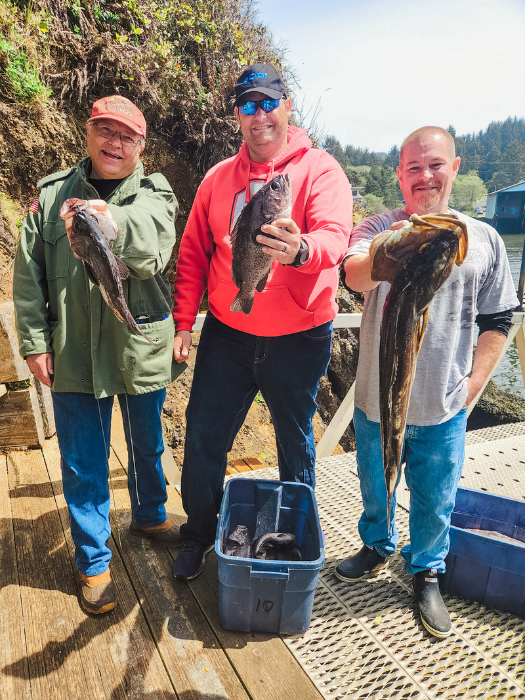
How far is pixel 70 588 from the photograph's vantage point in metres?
2.43

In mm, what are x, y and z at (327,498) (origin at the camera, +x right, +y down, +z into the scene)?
(473, 1086, 3338)

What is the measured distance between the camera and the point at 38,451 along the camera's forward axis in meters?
3.92

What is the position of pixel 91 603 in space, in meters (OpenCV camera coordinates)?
(-0.84, 1.25, 2.24)

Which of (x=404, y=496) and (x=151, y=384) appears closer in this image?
(x=151, y=384)

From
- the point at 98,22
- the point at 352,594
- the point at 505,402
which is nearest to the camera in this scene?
the point at 352,594

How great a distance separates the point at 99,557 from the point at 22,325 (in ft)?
4.05

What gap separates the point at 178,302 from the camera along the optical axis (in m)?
2.51

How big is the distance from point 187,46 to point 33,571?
7556 mm

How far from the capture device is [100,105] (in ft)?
6.77

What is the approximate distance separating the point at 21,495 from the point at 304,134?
303 cm

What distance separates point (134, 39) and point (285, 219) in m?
6.28

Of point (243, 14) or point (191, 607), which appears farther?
point (243, 14)

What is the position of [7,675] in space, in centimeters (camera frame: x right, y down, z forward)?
(-109, 139, 194)

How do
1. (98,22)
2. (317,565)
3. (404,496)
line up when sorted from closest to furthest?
(317,565) < (404,496) < (98,22)

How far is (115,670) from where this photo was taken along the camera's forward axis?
1.96 meters

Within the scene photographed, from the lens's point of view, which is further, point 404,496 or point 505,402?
point 505,402

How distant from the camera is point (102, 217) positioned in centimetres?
162

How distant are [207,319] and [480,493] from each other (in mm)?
1862

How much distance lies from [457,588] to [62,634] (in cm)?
200

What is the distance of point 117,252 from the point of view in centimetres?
189

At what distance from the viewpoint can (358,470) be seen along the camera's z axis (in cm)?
247

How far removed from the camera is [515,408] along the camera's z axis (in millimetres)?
11391
